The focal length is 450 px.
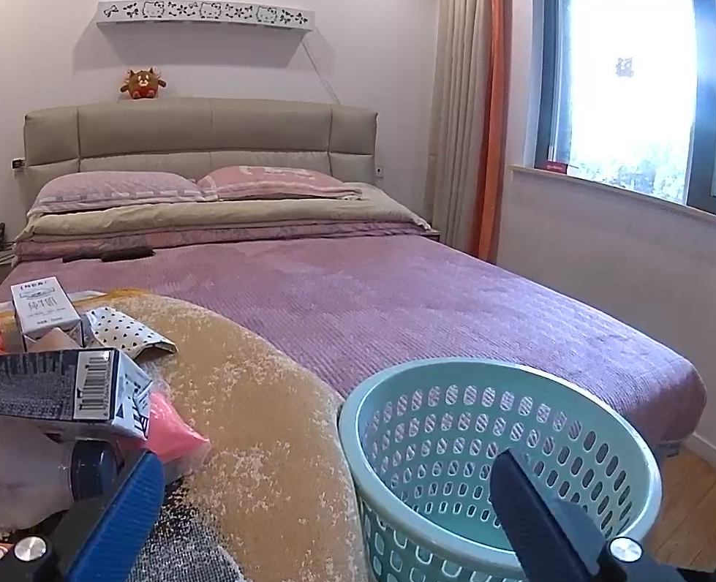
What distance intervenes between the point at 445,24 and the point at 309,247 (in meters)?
1.93

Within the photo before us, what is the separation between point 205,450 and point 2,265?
2061mm

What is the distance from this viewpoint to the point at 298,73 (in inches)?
93.29

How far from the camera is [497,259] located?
2.48 meters

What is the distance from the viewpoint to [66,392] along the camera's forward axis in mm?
178

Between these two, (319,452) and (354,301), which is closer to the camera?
(319,452)

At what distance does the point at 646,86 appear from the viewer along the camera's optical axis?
1631 millimetres

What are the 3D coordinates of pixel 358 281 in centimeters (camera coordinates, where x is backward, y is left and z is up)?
(-127.3, 0.0, 2.6)

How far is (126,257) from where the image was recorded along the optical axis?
136.6 centimetres

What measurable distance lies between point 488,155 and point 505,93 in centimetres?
38.1

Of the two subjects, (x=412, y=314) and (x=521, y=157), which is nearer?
(x=412, y=314)

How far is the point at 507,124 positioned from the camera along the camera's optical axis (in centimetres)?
231.3

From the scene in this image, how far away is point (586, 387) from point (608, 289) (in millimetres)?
1281

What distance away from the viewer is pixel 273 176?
1.86 m

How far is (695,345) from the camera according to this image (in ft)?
4.71

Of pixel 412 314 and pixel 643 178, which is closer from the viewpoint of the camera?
pixel 412 314

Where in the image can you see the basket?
(501, 523)

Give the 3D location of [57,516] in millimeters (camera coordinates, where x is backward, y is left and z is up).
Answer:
(-168, 151, -110)
